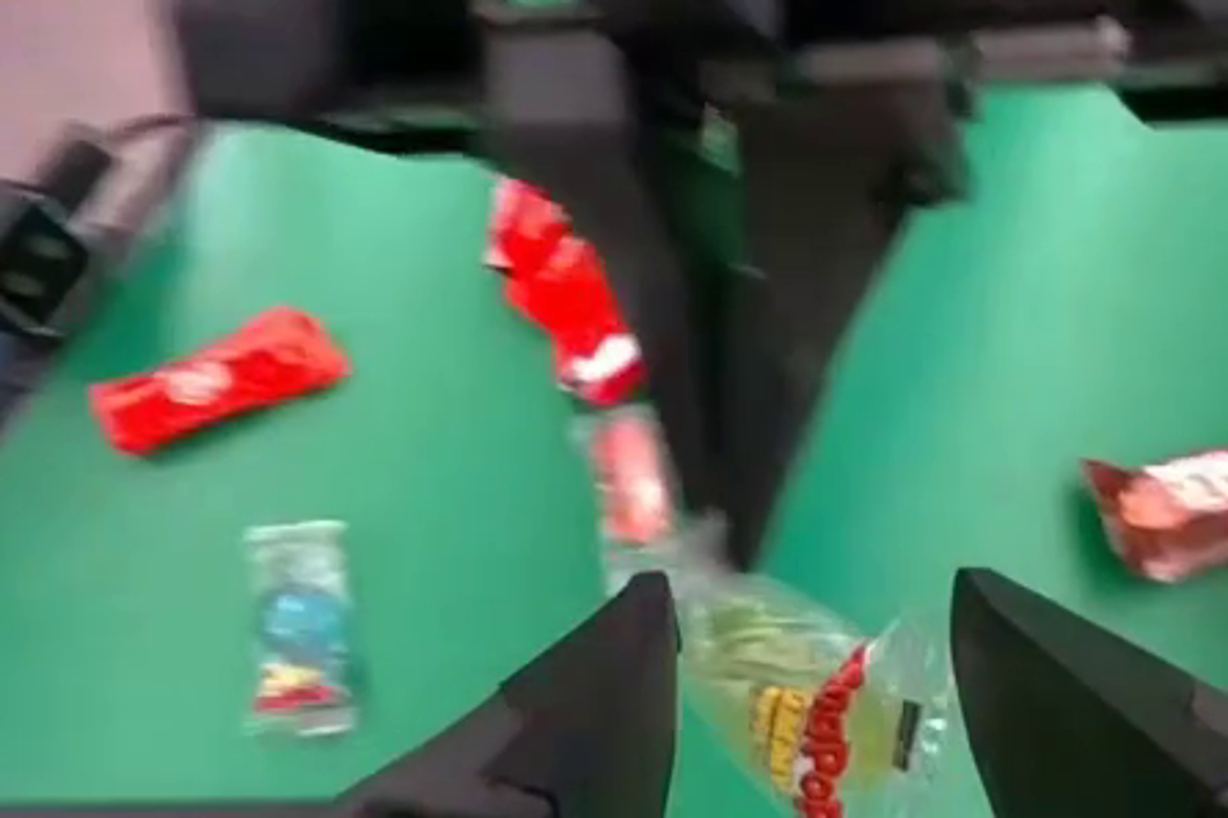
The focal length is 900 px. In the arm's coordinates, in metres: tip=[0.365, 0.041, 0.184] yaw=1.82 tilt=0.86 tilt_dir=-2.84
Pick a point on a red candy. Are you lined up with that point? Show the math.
Red candy: at (276, 362)
Spot straight below the gripper: (802, 697)
Error right in the picture ≈ -0.189 m
Error up in the picture ≈ 0.162 m
Picture right, in the arm's axes = (cos(yaw), sin(yaw)) = (cos(1.82), sin(1.82)) = (-0.247, 0.969)
Picture up, in the arm's axes = (-sin(yaw), cos(yaw)) = (-0.969, -0.247)
Move = error right × picture right + error up × picture up = -0.189 × (-0.247, 0.969) + 0.162 × (-0.969, -0.247) = (-0.110, -0.223) m
Target = tip + move = (0.365, 0.041) + (-0.110, -0.223) = (0.255, -0.182) m
Length of the move = √((-0.110)² + (-0.223)²) = 0.249 m
Lined up (within 0.02 m)? 0.249 ≥ 0.02, so no
